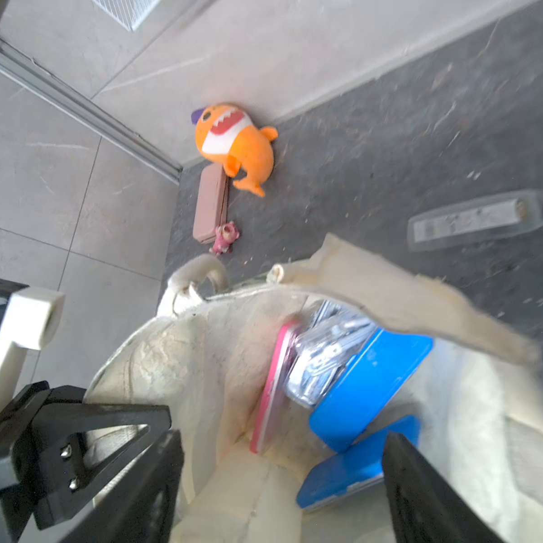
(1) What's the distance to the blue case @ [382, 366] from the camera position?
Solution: About 0.285 m
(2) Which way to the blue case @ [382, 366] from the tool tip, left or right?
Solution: Right
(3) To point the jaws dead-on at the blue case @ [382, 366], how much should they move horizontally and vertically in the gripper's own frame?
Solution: Right by 0.086 m, down by 0.113 m
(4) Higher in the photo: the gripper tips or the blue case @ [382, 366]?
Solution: The blue case @ [382, 366]
